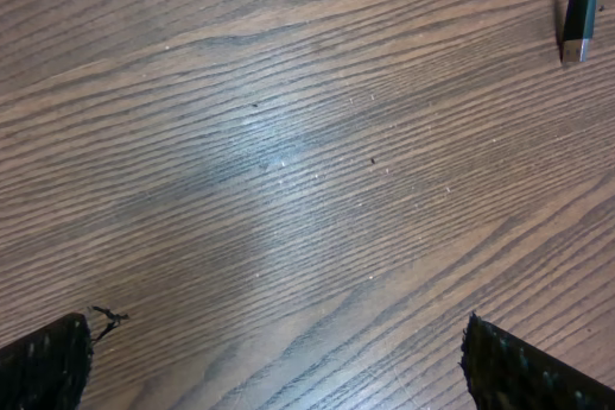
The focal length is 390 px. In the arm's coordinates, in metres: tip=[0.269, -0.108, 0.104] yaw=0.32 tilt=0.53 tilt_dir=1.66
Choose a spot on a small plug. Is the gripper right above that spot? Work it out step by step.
Small plug: at (578, 2)
Where the gripper would land: (252, 275)
Offset right in the picture ~ 0.190 m
Offset up in the picture ~ 0.159 m
Picture right, in the arm's axes = (cos(yaw), sin(yaw)) = (cos(0.32), sin(0.32)) = (0.949, 0.315)
Picture up, in the arm's axes = (-sin(yaw), cos(yaw)) = (-0.315, 0.949)
Move = offset right * picture right + offset up * picture up = 0.190 * (0.949, 0.315) + 0.159 * (-0.315, 0.949) = (0.130, 0.211) m
Goal = tip + move = (0.269, -0.108) + (0.130, 0.211) = (0.399, 0.103) m
Length of the move = sqrt(0.130**2 + 0.211**2) = 0.248 m
Lined up (within 0.02 m)? 0.248 >= 0.02, so no
